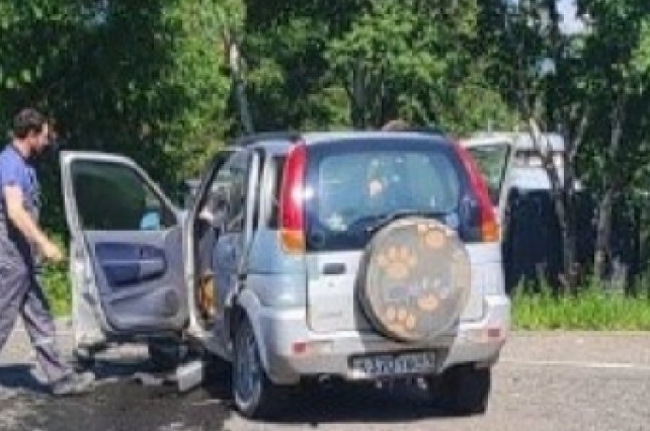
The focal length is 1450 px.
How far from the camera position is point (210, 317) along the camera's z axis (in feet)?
32.7

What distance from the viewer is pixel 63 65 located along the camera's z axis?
2054 centimetres

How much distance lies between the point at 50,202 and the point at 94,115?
1.64 m

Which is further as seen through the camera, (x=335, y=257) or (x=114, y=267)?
(x=114, y=267)

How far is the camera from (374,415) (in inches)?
363

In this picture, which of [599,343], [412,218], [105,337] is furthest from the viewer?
[599,343]

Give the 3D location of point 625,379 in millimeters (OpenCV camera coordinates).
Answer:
(2287, 1253, 10977)

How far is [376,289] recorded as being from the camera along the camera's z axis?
8373 mm

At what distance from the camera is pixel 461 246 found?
27.9 feet

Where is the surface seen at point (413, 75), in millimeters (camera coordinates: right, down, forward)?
(1278, -2020, 20976)

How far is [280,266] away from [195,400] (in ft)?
5.54

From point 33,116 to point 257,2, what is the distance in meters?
14.4

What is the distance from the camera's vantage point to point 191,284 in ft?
33.2

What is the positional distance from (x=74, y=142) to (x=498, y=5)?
668 cm

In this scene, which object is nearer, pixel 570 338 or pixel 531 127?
pixel 570 338

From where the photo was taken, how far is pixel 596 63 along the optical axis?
816 inches

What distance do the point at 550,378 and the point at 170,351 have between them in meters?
2.90

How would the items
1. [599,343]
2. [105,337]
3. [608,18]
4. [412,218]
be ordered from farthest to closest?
[608,18]
[599,343]
[105,337]
[412,218]

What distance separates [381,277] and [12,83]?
12.2 meters

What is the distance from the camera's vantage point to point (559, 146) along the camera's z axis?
23.0m

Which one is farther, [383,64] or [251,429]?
[383,64]

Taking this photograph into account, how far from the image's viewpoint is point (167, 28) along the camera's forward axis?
2057cm

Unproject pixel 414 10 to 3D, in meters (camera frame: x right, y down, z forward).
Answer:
(1.33, -3.05, 21.71)
